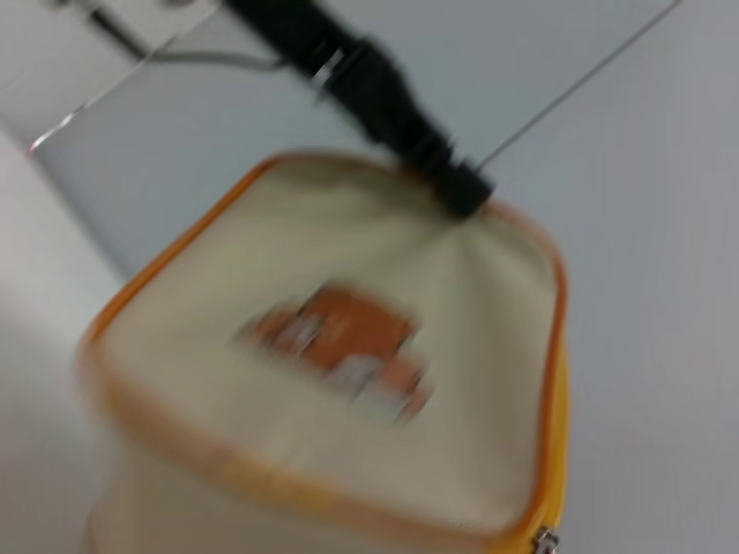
* **closest to lens, pixel (159, 28) or pixel (6, 269):** pixel (6, 269)
* **pixel (149, 94) z distance from camera (centimeters):** 80.8
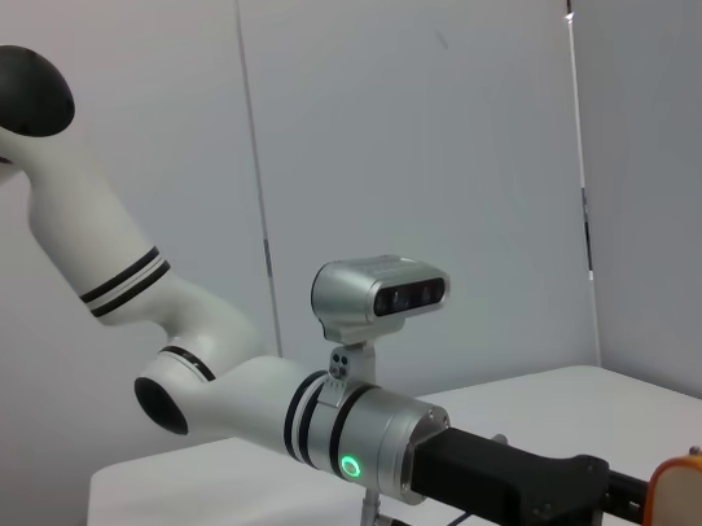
* **closest to lens, pixel (416, 463) or pixel (109, 298):** pixel (416, 463)
* **pixel (227, 224) z distance from camera (centimeters):** 86.3
